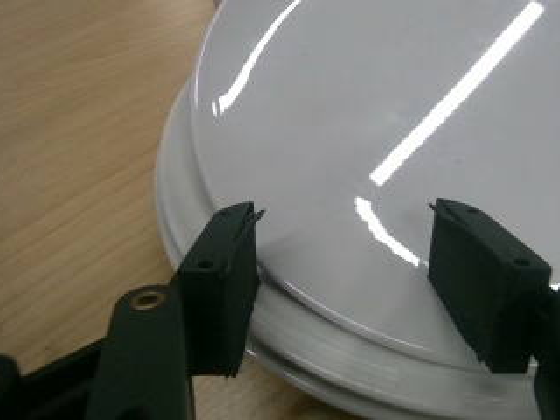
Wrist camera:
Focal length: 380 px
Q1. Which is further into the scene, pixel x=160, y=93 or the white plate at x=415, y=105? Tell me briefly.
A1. Pixel x=160, y=93.

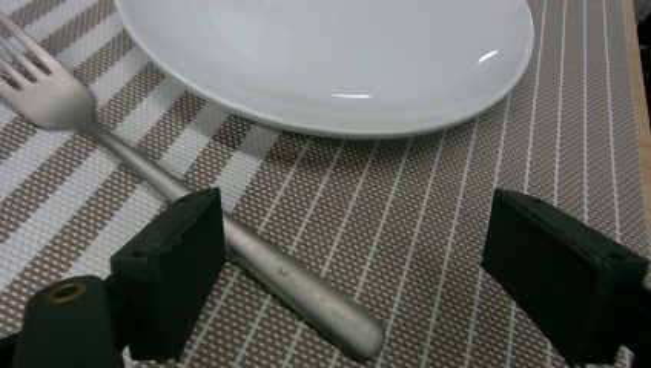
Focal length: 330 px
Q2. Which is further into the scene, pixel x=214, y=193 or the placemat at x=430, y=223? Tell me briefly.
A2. The placemat at x=430, y=223.

